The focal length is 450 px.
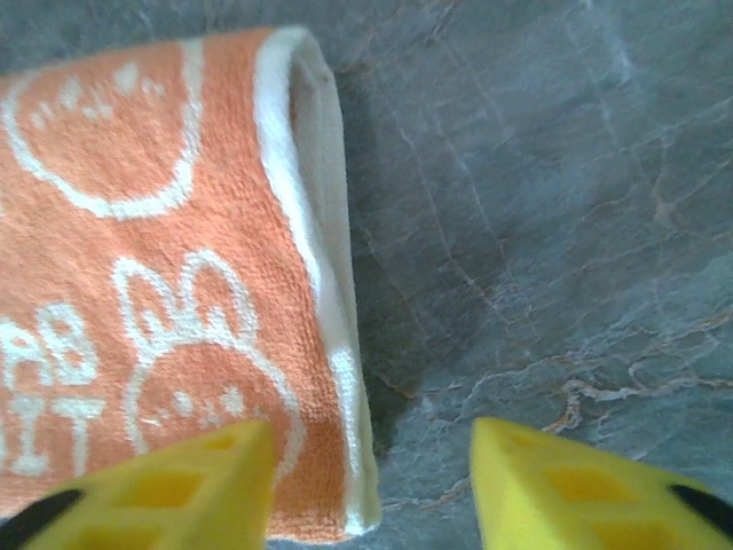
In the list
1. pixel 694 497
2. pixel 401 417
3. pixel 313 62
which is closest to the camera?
pixel 694 497

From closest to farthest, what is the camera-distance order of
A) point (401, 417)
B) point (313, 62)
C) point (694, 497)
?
1. point (694, 497)
2. point (313, 62)
3. point (401, 417)

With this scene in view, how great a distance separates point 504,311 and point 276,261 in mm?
51

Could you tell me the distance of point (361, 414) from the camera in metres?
0.094

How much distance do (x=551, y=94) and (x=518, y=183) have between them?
1.9 cm

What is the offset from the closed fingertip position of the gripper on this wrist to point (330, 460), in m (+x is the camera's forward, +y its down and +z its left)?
(0.001, 0.005, 0.009)

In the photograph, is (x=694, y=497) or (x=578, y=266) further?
(x=578, y=266)

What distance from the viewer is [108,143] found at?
0.091m

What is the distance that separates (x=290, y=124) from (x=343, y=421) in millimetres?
60

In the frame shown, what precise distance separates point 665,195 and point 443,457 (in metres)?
0.076

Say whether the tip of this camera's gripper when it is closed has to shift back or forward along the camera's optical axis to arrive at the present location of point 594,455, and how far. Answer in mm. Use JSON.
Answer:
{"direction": "back", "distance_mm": 20}

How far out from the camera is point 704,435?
9.4 centimetres

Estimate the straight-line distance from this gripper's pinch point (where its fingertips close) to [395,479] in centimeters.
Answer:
2.8

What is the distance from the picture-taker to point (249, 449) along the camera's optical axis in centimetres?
7.8

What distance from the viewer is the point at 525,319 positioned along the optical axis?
0.100 metres

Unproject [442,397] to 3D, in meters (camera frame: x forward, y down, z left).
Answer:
(0.107, 0.030, -0.017)

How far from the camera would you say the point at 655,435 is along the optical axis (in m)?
0.096

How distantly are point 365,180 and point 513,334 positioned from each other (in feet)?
0.160

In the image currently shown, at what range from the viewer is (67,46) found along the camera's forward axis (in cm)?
12.0

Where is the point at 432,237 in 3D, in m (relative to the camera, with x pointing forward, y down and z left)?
(0.102, -0.008, -0.014)

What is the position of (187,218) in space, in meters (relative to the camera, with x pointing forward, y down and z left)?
(0.092, -0.011, 0.038)

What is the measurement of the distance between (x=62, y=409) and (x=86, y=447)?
0.040 ft

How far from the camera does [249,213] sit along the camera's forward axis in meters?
0.087

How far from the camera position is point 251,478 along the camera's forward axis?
0.257ft

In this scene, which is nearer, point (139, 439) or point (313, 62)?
point (313, 62)

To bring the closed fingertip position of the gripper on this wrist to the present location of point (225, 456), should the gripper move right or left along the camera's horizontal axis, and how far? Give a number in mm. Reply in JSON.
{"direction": "left", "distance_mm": 25}

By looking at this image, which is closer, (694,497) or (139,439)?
(694,497)
